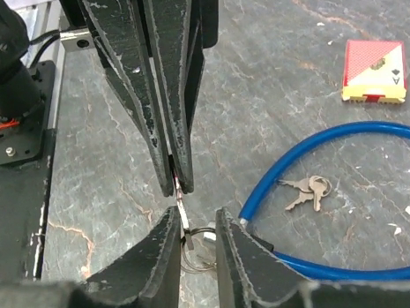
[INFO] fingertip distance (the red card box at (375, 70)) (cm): 37.2
